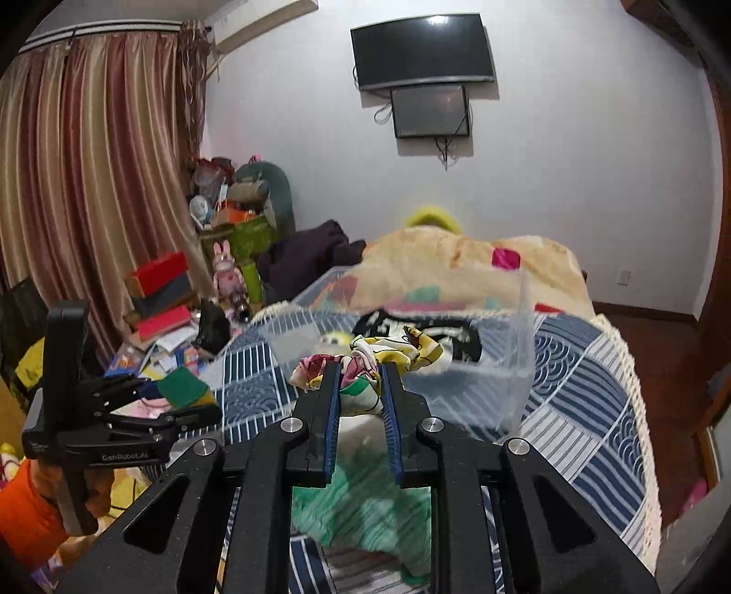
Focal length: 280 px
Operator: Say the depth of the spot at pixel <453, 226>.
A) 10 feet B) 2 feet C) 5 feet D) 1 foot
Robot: C
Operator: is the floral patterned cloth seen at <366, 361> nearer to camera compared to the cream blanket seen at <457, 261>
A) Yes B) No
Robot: A
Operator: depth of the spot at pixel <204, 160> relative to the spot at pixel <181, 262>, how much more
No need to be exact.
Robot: 2 feet
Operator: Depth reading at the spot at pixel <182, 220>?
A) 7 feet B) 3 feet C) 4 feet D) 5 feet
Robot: D
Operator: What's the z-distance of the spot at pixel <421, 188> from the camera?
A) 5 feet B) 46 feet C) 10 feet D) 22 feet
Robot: A
